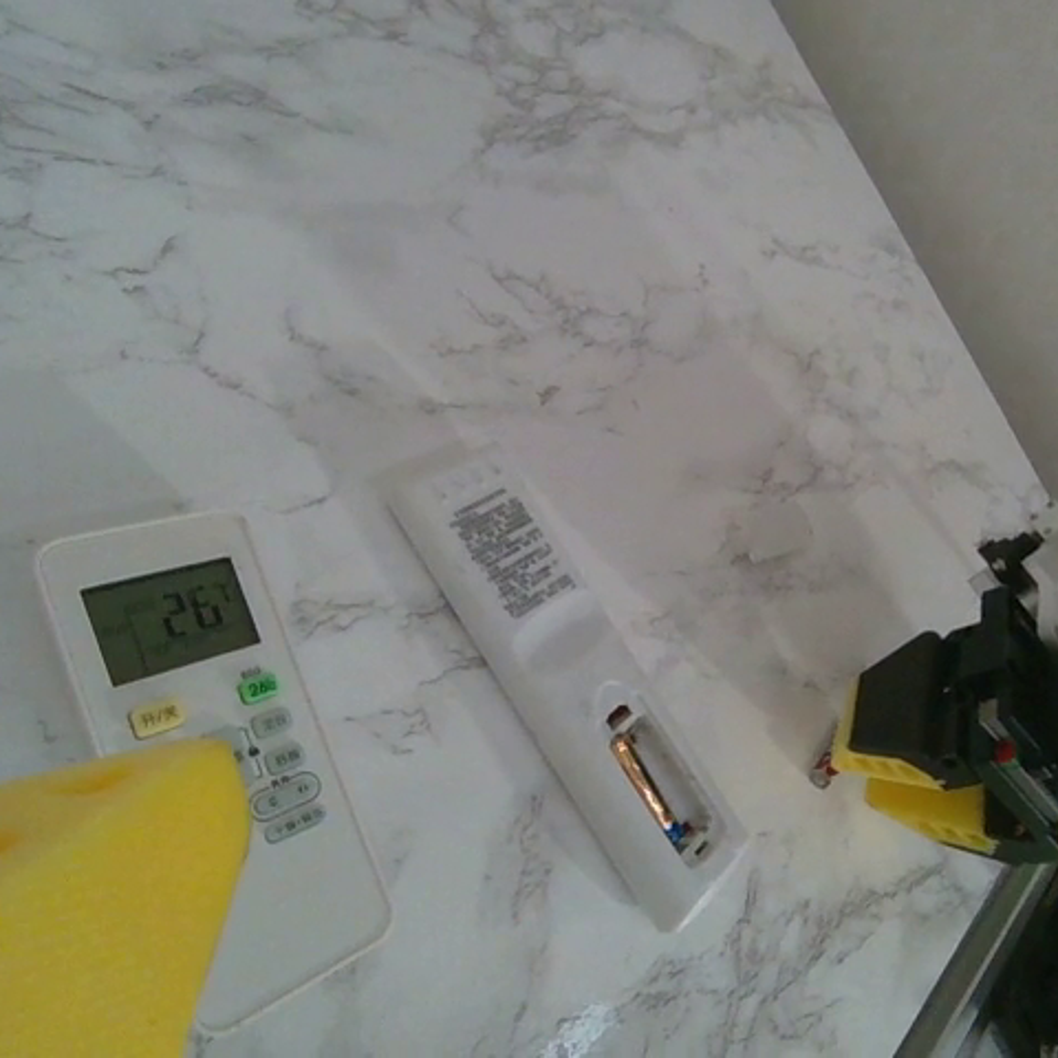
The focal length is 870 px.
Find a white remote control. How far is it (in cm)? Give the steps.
Position in the image: (530, 596)
Endpoints: (440, 459), (713, 897)
Size in the image = sqrt((713 - 440)^2 + (897 - 459)^2) = 516 px
Actual size ≈ 18.0 cm
Distance = focal length * actual size / size in the image = 870 * 18.0 / 516 = 30.3 cm
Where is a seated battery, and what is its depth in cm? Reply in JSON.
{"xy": [651, 790], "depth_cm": 30.1}
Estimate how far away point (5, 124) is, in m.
0.267
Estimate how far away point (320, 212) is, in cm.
33.0
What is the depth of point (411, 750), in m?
0.274
